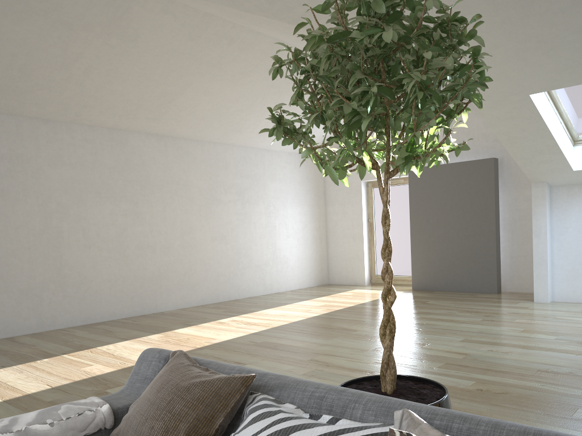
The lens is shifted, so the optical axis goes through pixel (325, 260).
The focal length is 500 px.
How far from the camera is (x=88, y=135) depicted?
277 inches

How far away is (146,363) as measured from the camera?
2017mm

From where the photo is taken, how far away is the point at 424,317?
647 cm

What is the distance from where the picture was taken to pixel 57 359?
499 centimetres

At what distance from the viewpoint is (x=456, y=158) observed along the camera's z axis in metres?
8.98

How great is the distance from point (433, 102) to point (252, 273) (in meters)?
8.05

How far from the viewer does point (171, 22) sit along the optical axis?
224 inches

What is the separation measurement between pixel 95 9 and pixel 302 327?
4.08 m

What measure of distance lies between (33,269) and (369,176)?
20.4 ft

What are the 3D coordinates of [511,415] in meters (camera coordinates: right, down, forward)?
(1.11, 0.93, 3.01)

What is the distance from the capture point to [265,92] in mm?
7704

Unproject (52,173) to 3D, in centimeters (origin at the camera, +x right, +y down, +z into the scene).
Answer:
(-361, -114, 667)

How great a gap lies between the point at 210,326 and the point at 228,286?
250cm

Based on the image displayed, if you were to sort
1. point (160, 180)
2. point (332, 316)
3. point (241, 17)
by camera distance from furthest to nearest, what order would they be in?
point (160, 180) > point (332, 316) > point (241, 17)

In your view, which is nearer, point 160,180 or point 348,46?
point 348,46

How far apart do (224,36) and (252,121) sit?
2.27 metres

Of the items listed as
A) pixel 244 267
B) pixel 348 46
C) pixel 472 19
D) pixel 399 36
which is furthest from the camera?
pixel 244 267

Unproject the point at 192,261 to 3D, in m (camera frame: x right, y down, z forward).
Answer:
(-2.20, 0.03, 8.36)

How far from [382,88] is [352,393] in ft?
2.85

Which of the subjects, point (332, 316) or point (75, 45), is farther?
point (332, 316)

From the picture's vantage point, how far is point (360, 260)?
10.5m

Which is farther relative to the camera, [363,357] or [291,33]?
[291,33]

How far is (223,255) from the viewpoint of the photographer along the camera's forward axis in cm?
884
